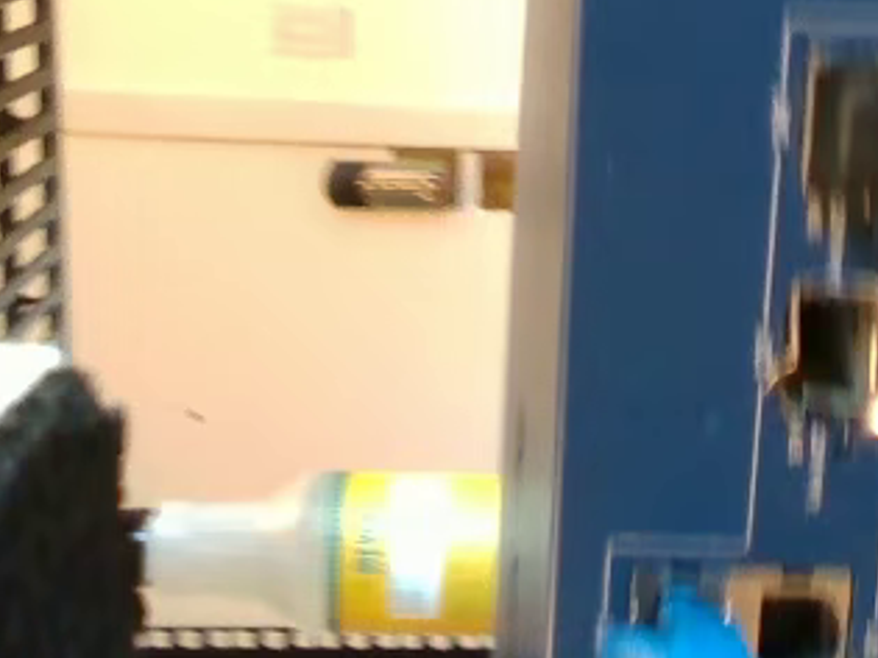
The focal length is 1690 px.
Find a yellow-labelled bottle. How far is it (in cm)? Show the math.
Pixel: (369, 550)
Edge pixels: (319, 629), (323, 476)
Apparent span = √((323 − 319)² + (629 − 476)²) = 153 px
Physical span ≈ 6.1 cm
Distance from the camera = focal length × physical span / apparent span = 1690 × 6.1 / 153 = 67.4 cm
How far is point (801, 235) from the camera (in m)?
0.178
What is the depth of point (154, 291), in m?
2.478
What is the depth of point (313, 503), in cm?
67.2
